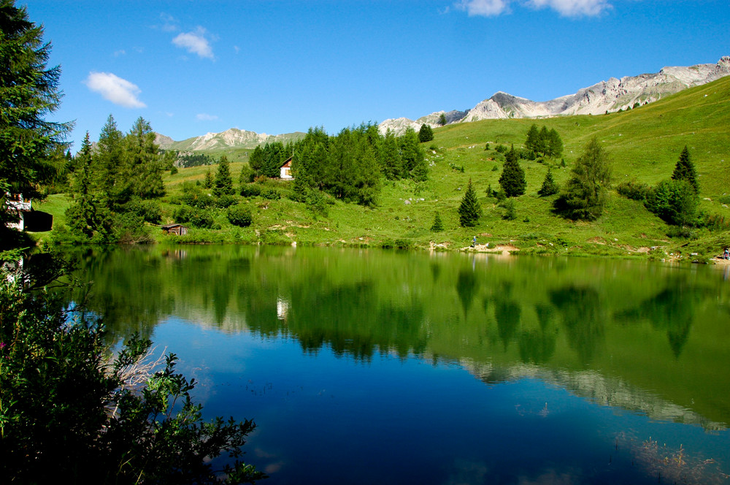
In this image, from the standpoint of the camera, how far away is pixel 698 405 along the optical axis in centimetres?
1048

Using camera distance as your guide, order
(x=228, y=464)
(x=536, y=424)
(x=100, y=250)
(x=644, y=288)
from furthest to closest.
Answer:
(x=100, y=250)
(x=644, y=288)
(x=536, y=424)
(x=228, y=464)

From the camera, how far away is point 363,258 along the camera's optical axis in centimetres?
4062

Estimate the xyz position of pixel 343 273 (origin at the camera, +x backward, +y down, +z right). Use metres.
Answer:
(-30.06, 2.09, -1.45)

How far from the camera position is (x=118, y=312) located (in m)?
16.5

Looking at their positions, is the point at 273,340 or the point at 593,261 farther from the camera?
the point at 593,261

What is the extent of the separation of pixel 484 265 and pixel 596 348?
2292 cm

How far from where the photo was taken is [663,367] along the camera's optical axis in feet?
43.6

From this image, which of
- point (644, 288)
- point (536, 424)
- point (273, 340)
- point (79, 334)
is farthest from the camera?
point (644, 288)

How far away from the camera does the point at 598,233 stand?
177 feet

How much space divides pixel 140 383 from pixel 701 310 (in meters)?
24.1

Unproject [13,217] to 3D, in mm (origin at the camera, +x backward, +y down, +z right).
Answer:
(-9320, -527, -7354)

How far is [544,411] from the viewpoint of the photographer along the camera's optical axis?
9.94 meters

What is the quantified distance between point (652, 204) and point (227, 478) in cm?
6491

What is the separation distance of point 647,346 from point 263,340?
521 inches

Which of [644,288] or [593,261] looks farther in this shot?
[593,261]

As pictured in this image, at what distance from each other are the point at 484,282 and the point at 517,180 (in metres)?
42.3

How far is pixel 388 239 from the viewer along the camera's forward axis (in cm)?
5597

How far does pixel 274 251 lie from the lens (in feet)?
148

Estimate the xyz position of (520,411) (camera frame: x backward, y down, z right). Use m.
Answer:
(-9.91, 3.76, 3.47)

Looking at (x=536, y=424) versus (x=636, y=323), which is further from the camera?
(x=636, y=323)

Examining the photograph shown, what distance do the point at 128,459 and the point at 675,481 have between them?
27.1 feet

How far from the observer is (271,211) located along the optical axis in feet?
200
